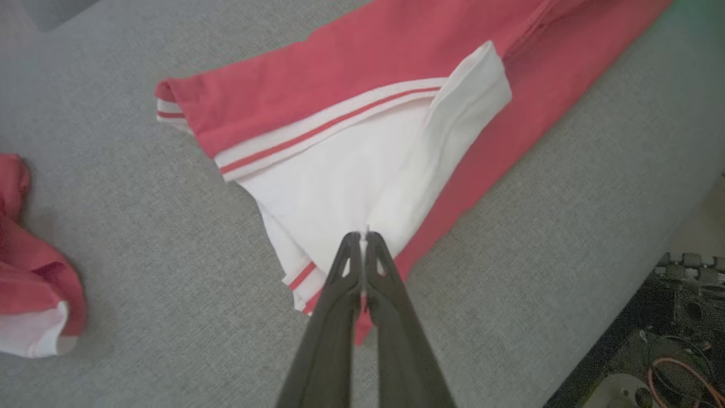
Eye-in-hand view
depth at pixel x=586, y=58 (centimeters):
19.0
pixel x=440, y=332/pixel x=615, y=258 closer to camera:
pixel x=440, y=332
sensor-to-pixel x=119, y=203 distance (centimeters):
16.5
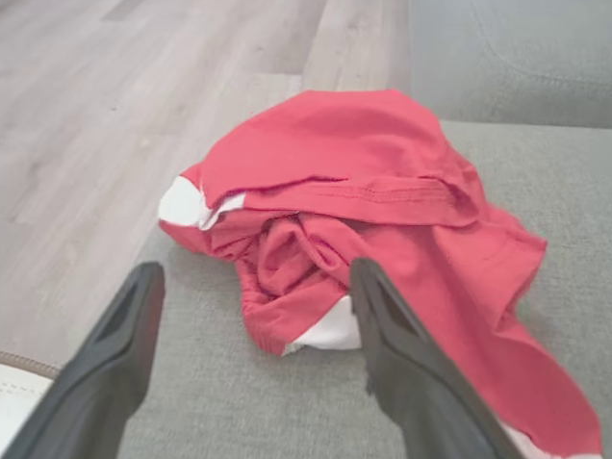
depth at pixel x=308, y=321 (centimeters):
20.9
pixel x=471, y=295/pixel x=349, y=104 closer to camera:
pixel x=471, y=295
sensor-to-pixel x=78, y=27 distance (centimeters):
145.5
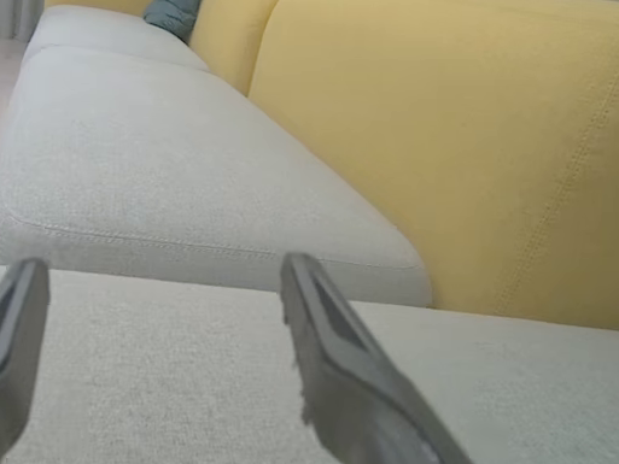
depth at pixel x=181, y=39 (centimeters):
234.0
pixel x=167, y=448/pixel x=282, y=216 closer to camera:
pixel x=167, y=448
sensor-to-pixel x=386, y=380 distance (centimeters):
8.1
